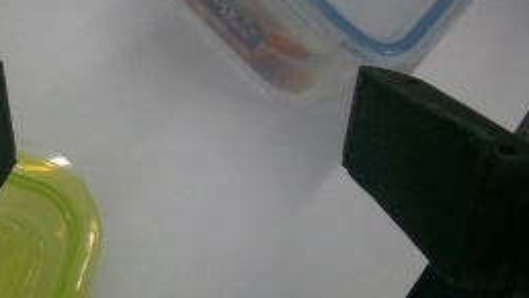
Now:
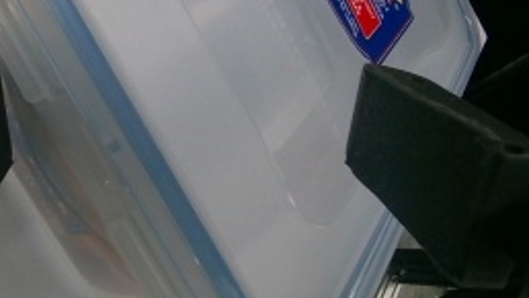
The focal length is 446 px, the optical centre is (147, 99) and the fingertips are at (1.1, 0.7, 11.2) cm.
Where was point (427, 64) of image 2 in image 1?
out of view
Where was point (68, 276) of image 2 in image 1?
[260, 89]
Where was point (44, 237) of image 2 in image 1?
[238, 68]
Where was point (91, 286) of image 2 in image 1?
[275, 89]
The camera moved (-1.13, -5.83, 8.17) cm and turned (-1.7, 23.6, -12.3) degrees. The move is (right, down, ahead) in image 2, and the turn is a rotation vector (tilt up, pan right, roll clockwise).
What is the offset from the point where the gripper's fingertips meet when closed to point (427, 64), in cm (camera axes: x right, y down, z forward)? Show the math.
Same point in image 1: out of view, so can't triangulate
Estimated depth ≈ 14.3 cm
Right of the camera = (x - centre x) × depth / focal length = (427 - 147) × 14.3 / 446 = 9.0 cm
Down from the camera = (y - centre y) × depth / focal length = (64 - 99) × 14.3 / 446 = -1.1 cm
From the fingertips = (right, down, depth) - fingertips = (9.0, -1.1, 14.3) - (1.1, 0.7, 11.2) = (7.9, -1.8, 3.1) cm
If I closed now, would that point be between the fingertips? no
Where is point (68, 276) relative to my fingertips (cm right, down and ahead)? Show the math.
Same point in image 1: (260, 89)
Lens distortion: small
With the camera's turn undone = (260, 89) rotated by (1.7, -23.6, 12.3) degrees = (76, 80)
Parallax in y = 80 - 276 = -196 px
Pixels from centre = 80 - 99 = -19 px
Depth = (focal length × move down - pixels from centre × move ahead) / parallax = (446 × (-5.83) - (-19) × 8.17) / (-196) = (-2600.18 - (-155.23)) / (-196) = -2444.95 / (-196) = 12.5 cm
Right of the camera = (x - centre x) × depth / focal length = (68 - 147) × 12.5 / 446 = -2.2 cm
Down from the camera = (y - centre y) × depth / focal length = (276 - 99) × 12.5 / 446 = 5.0 cm
From the fingertips = (right, down, depth) - fingertips = (-2.2, 5.0, 12.5) - (1.1, 0.7, 11.2) = (-3.3, 4.3, 1.3) cm
If I closed now, would that point be between the fingertips? no
